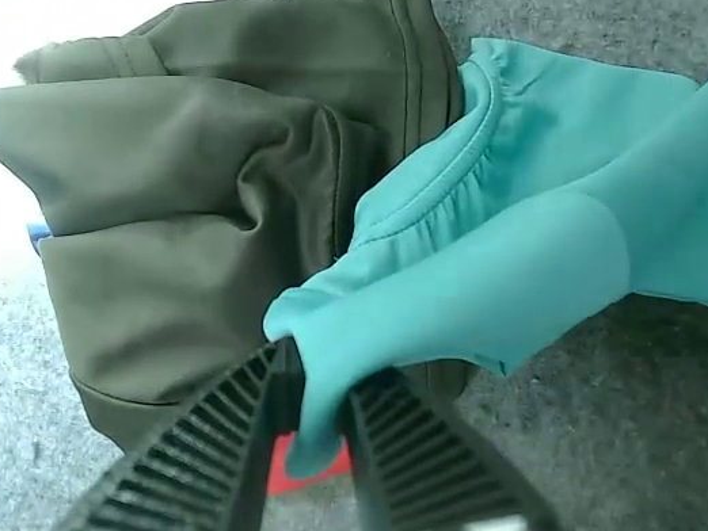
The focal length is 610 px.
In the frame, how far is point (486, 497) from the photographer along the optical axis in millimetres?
86

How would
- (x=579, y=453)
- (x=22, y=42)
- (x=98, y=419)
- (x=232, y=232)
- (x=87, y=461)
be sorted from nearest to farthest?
(x=232, y=232), (x=98, y=419), (x=579, y=453), (x=87, y=461), (x=22, y=42)

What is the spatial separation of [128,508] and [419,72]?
216mm

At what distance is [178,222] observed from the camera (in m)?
0.237

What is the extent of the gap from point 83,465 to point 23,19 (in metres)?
0.259

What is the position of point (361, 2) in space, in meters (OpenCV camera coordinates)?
(0.003, -0.116, 0.268)

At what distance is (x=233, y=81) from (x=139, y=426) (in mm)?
144

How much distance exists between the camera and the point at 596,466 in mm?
277

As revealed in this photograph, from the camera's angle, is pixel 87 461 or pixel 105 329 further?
pixel 87 461

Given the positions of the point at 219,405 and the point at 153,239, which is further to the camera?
the point at 153,239

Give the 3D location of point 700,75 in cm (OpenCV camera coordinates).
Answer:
(17.0, -9.4, 30.2)

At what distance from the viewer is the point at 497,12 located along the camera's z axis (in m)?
0.322

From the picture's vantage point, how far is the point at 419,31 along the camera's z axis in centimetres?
26.5

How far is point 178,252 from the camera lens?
23.2 cm

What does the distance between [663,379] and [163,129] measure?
0.240 metres

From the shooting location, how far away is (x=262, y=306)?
0.238 meters

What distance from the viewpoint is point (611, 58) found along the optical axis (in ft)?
1.015

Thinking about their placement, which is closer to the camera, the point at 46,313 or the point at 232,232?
the point at 232,232

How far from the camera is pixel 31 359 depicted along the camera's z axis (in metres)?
0.322

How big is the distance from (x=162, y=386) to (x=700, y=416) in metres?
0.232

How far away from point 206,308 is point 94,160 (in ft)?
0.226

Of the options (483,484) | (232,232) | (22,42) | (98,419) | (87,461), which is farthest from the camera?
(22,42)

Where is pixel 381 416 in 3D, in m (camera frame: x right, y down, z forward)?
(0.005, 0.026, 0.107)
